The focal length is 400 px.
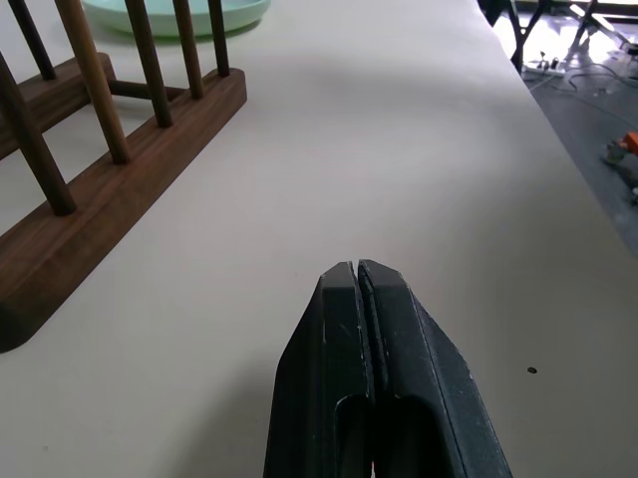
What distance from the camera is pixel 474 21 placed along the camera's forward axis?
449 mm

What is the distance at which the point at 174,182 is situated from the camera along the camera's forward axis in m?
0.20

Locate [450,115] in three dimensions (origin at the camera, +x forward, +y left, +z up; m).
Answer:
(0.268, -0.089, 0.086)

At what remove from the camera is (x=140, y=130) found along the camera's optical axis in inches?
7.84

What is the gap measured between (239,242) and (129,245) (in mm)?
47

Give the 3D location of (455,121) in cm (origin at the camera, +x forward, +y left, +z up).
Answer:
(26.1, -9.0, 7.9)

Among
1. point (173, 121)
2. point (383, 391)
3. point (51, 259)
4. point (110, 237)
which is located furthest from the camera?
point (173, 121)

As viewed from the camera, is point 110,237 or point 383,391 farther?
point 110,237

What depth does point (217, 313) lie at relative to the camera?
14.2 cm

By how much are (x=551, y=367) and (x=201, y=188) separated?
6.58 inches

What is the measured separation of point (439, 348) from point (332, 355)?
1.9 cm

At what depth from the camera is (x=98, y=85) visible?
154 millimetres

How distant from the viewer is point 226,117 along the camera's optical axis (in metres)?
0.25

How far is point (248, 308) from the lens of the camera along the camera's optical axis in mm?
144

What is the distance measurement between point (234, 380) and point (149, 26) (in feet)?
0.53

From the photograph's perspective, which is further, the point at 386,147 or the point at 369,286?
the point at 386,147

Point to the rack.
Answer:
(101, 149)

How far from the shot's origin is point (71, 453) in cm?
10.5
